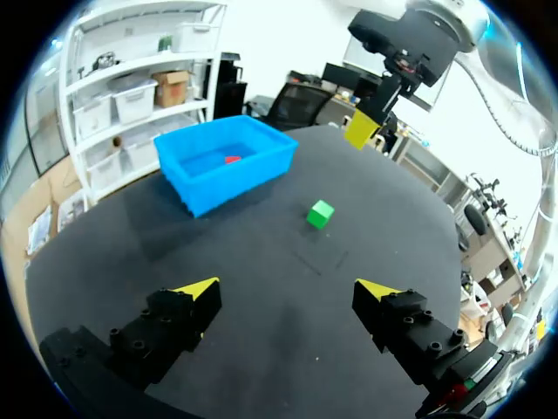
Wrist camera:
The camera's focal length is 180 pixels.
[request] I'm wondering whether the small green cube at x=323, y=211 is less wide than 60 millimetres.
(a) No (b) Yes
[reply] b
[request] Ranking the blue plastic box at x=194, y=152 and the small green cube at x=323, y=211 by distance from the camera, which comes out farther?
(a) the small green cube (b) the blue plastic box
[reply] b
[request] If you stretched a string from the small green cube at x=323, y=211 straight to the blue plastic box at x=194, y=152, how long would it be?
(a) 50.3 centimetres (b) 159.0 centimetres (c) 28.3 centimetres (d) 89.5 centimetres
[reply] c
